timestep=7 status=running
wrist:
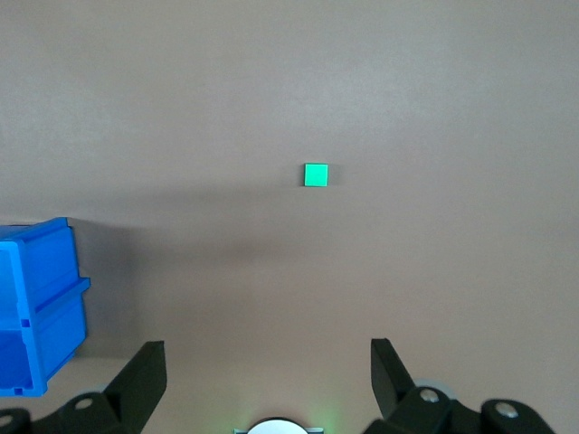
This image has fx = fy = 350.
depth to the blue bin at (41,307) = 53.6 cm
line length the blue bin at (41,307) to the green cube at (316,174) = 47.6 cm
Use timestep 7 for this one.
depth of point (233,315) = 66.0 cm
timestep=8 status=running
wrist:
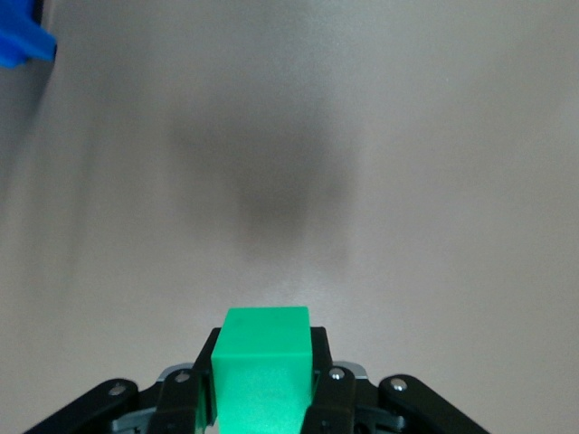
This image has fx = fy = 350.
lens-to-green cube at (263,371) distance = 11.7 cm
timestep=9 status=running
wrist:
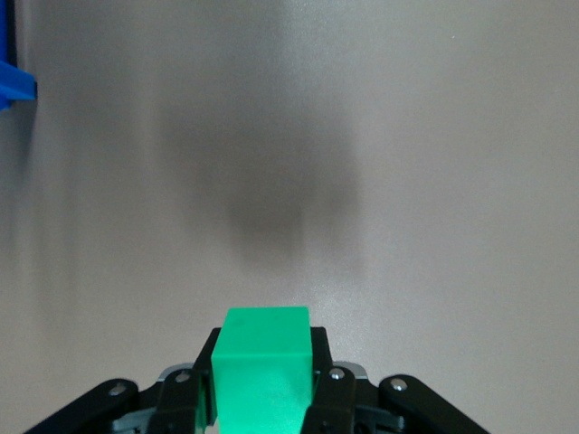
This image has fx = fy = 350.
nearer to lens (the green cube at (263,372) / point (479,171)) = The green cube at (263,372)
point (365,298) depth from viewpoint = 24.8 cm
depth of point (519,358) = 24.4 cm
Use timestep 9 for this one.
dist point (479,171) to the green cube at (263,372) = 20.5 cm
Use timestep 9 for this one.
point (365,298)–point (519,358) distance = 11.6 cm
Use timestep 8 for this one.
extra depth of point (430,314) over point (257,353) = 15.4 cm
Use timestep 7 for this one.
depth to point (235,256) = 63.2 cm
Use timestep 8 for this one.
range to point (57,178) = 26.5 cm
